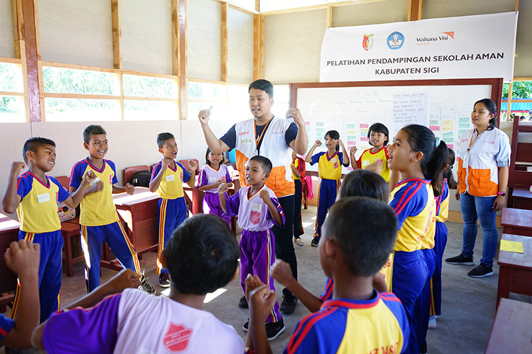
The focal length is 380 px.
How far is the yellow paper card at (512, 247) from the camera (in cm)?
233.7
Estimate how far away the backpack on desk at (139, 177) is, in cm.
567.6
